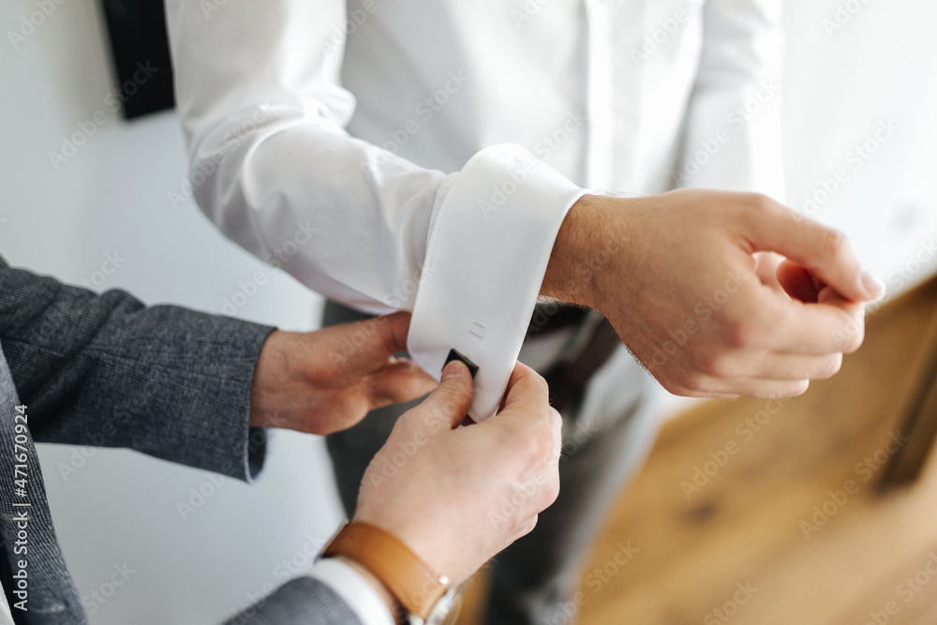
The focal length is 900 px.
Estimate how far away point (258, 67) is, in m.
0.475
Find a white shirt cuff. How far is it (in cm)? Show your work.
Pixel: (488, 266)
Endpoints: (469, 414), (520, 146)
Size in pixels = sqrt((520 - 469)^2 + (414 - 146)^2) = 273 px
Physical size: about 13.5 cm
Depth = focal length * physical size / size in pixels = 900 * 13.5 / 273 = 44.5 cm
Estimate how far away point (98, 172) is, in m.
0.596
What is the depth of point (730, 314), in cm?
38.8
